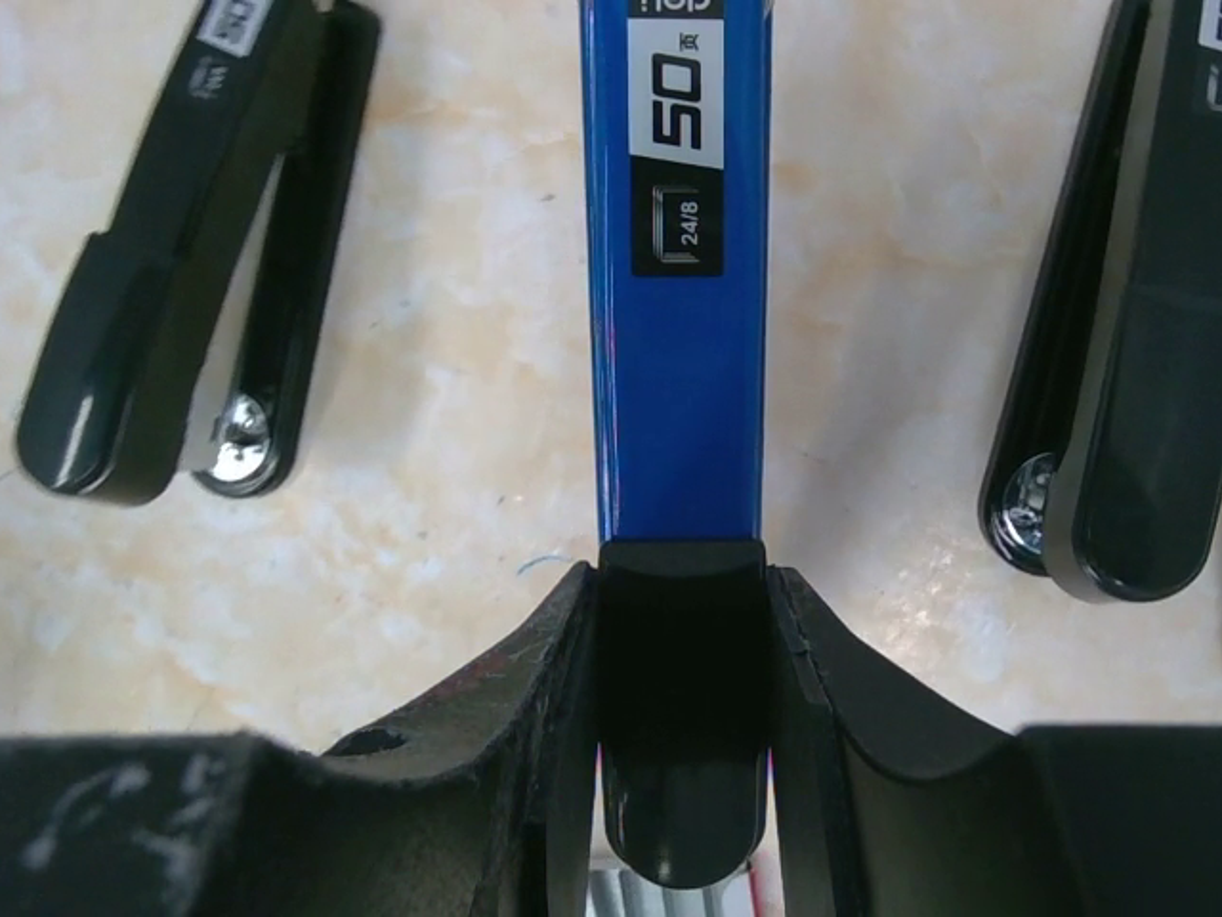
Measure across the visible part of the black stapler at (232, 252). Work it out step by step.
True size ≈ 5.8 cm
Opposite edges: (109, 228), (332, 273)
Size in the image = √((332 - 109)² + (273 - 228)²) = 227 px
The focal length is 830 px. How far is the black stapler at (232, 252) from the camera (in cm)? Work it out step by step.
Distance = focal length · true size / size in the image = 830 · 5.8 / 227 = 21.2 cm
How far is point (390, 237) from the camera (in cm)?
24.7
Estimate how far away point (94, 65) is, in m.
0.253
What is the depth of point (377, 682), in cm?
26.7
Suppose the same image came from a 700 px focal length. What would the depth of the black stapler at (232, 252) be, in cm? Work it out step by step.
Distance = focal length · true size / size in the image = 700 · 5.8 / 227 = 17.9 cm
